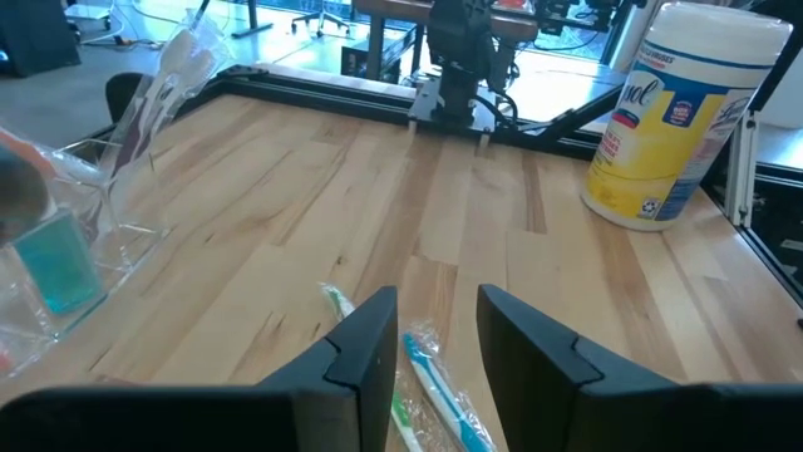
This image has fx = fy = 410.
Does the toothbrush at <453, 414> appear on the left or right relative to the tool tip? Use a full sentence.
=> The toothbrush at <453, 414> is positioned to the gripper's right.
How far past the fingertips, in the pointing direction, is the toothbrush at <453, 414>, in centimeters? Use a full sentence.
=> The axial distance from the jaws to the toothbrush at <453, 414> is 9.8 centimetres.
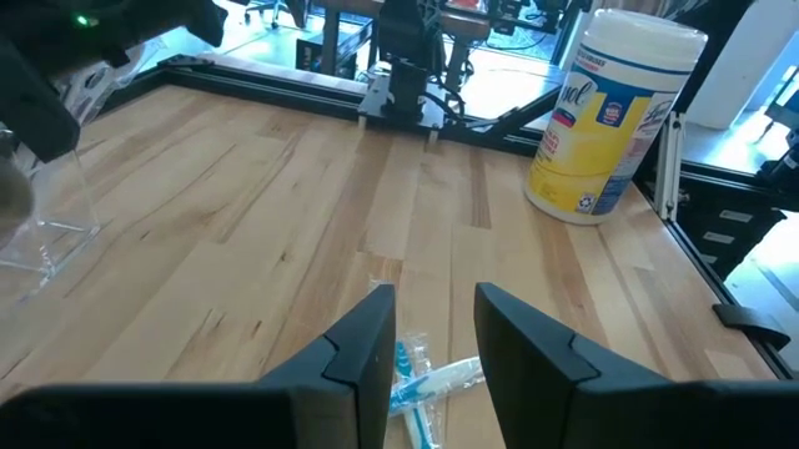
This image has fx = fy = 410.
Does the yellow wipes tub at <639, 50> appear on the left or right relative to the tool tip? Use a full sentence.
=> The yellow wipes tub at <639, 50> is positioned to the gripper's right.
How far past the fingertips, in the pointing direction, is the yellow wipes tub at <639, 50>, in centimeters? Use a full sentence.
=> The axial distance from the jaws to the yellow wipes tub at <639, 50> is 29.5 centimetres.
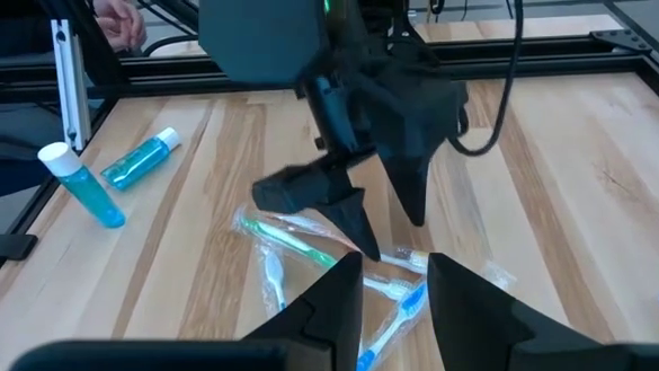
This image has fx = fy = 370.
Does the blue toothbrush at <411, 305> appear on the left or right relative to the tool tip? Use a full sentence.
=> The blue toothbrush at <411, 305> is positioned to the gripper's right.
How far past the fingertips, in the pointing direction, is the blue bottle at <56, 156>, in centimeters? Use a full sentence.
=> The axial distance from the jaws to the blue bottle at <56, 156> is 19.7 centimetres.
